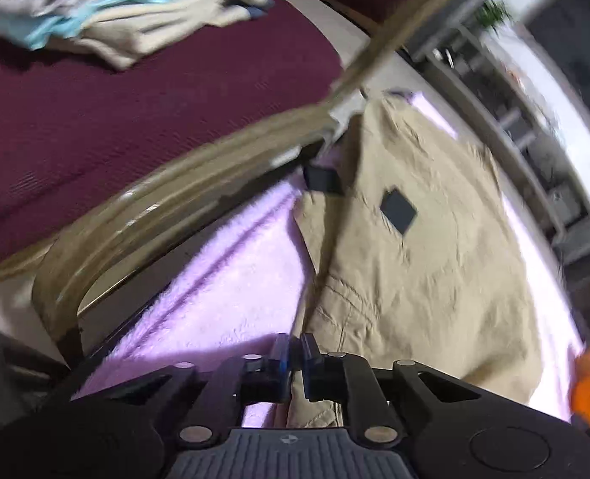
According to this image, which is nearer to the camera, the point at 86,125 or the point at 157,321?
the point at 86,125

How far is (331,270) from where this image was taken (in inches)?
6.66

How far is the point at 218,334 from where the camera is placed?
147mm

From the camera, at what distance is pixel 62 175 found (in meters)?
0.103

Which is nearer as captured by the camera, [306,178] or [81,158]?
[81,158]

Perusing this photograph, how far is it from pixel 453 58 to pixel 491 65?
10.92 inches

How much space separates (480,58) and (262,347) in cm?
225.5

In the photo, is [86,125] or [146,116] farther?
[146,116]

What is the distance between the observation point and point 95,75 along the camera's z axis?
112 millimetres

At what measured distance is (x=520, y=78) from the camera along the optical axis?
4.909 feet

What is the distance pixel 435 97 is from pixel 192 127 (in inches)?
79.91

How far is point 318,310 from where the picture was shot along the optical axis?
0.525 ft

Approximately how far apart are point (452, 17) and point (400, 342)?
2.158 metres

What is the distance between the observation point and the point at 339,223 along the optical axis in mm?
189

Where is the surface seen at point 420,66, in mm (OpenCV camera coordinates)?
(858, -1204, 1825)

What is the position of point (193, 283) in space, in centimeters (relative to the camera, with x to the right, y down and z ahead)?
(-5.1, 2.1, 15.1)

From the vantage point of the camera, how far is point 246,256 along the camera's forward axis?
0.174 m

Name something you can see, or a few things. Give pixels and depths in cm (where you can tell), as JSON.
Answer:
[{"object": "khaki trousers", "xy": [425, 239]}, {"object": "maroon seat", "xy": [119, 107], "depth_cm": 12.0}]
